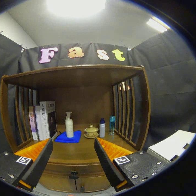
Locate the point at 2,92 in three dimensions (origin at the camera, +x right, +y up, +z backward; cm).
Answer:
(-33.0, 3.0, -17.5)

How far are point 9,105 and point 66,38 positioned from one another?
237.9cm

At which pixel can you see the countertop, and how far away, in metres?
(73,151), 0.319 metres

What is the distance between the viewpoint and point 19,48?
29.20 inches

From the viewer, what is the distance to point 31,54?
0.880 m

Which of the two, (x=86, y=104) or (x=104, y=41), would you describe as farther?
(x=104, y=41)

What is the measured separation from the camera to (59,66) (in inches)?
40.64

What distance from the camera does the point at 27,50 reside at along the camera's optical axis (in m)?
0.856

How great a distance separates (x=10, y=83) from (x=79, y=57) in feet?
3.491

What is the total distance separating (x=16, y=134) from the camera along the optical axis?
547 millimetres

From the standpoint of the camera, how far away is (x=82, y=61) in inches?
43.92

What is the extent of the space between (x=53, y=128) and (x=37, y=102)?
8.91 inches

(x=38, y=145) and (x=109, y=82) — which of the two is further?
(x=109, y=82)

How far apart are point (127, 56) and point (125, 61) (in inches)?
5.16

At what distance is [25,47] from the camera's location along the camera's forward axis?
2.961 ft

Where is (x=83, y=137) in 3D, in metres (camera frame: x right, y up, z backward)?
(-0.076, -0.270, -0.479)

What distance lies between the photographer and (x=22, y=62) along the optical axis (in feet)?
2.609

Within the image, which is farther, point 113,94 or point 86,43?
point 86,43
